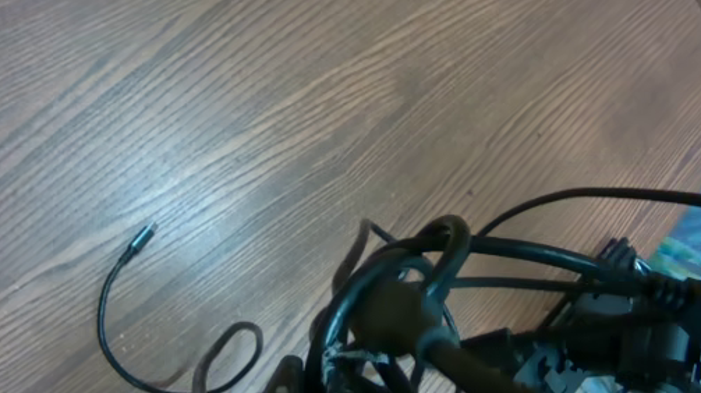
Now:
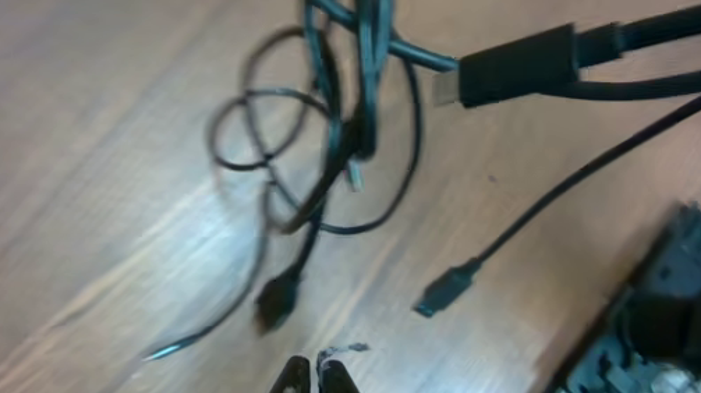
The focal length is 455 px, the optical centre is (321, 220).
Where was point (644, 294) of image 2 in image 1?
[580, 310]
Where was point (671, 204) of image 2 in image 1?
[605, 236]
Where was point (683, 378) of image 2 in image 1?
[599, 384]
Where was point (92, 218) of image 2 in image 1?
[94, 169]
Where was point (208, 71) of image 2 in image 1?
[229, 44]
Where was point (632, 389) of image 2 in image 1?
[563, 391]
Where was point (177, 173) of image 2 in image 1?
[187, 139]
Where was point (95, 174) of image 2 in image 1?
[102, 126]
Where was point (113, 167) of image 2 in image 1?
[122, 122]
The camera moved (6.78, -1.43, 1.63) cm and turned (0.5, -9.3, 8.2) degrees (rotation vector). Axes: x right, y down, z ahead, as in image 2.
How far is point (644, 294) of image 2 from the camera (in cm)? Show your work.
In image 1: (580, 310)
Lens distortion: small
Corrected for the turn = (580, 310) rotated by (-0.5, 9.3, -8.2) degrees = (702, 277)
Disparity in x = 702 − 644 = 58 px
Pixels from centre = 702 − 321 = 381 px
Depth = (focal length × move right − pixels from centre × move ahead) ÷ disparity = (455 × 6.78 − 381 × 1.63) ÷ 58 = (3084.9 − 621.03) ÷ 58 = 2463.87 ÷ 58 = 42.5 cm
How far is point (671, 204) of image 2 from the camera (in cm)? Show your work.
In image 1: (605, 236)
Lens distortion: small
Corrected for the turn = (605, 236) rotated by (-0.5, 9.3, -8.2) degrees = (720, 191)
Disparity in x = 720 − 671 = 49 px
Pixels from centre = 720 − 321 = 399 px
Depth = (focal length × move right − pixels from centre × move ahead) ÷ disparity = (455 × 6.78 − 399 × 1.63) ÷ 49 = (3084.9 − 650.37) ÷ 49 = 2434.53 ÷ 49 = 49.7 cm
